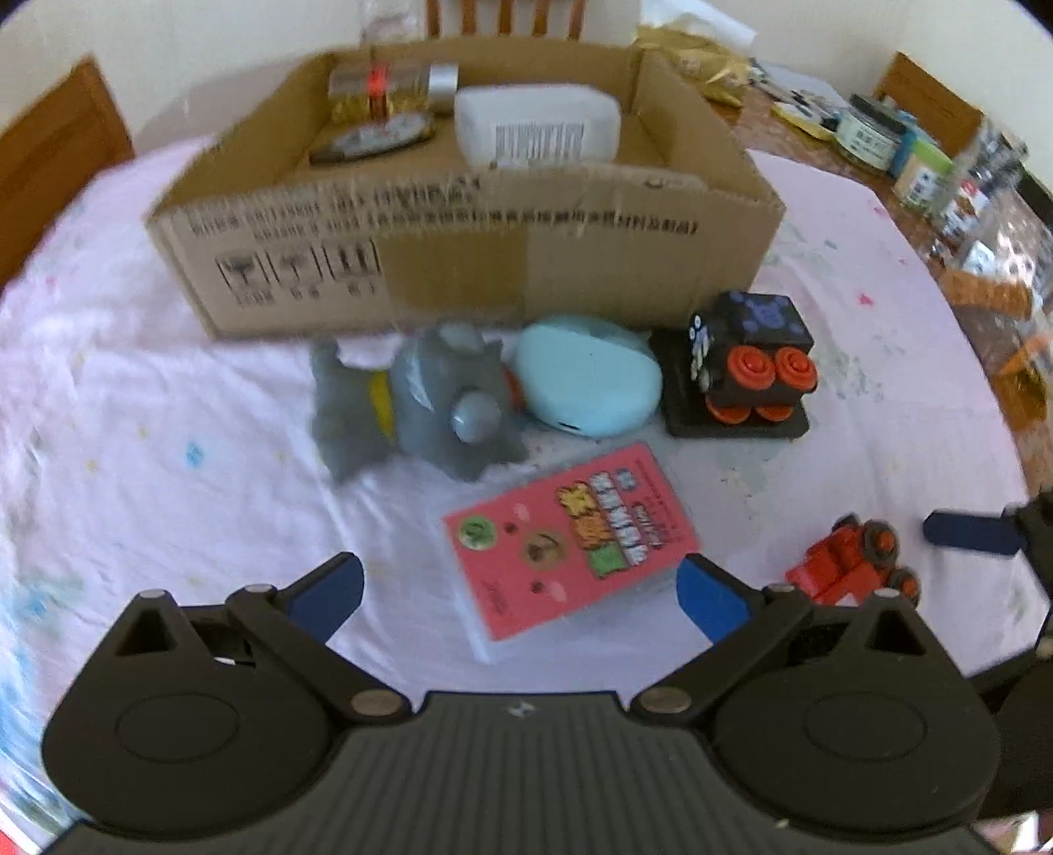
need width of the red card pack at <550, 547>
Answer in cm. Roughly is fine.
4 centimetres

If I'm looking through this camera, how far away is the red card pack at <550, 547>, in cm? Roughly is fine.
16 centimetres

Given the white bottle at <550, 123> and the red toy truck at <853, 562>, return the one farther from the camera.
The white bottle

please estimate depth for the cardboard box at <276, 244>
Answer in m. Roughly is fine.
0.16 metres

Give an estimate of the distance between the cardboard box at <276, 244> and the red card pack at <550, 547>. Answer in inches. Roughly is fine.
6 inches

